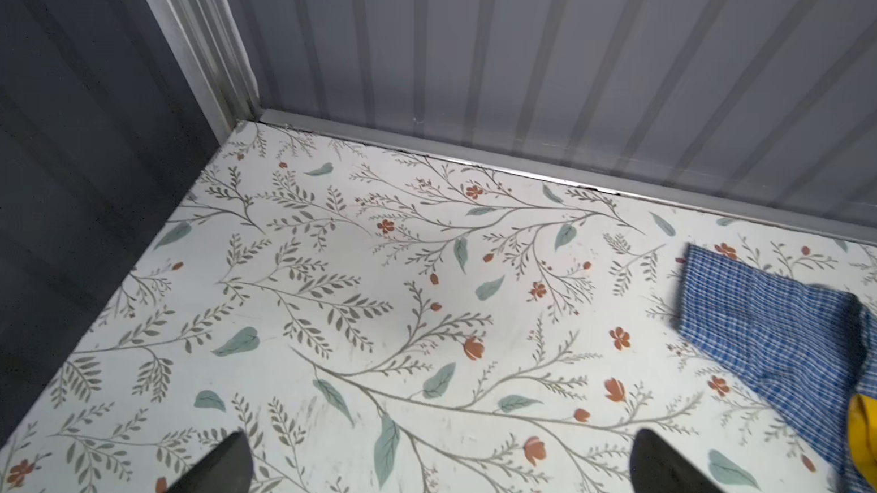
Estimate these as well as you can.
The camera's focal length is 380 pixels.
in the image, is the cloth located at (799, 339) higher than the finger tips Yes.
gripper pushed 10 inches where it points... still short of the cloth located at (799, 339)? no
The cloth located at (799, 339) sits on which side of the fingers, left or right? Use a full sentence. To line up with the cloth located at (799, 339), the gripper must shift right.
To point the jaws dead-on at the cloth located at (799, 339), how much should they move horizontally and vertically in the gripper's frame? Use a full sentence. The sideways and vertical offset from the gripper's axis to the cloth located at (799, 339) is 11.2 inches right and 4.5 inches down.
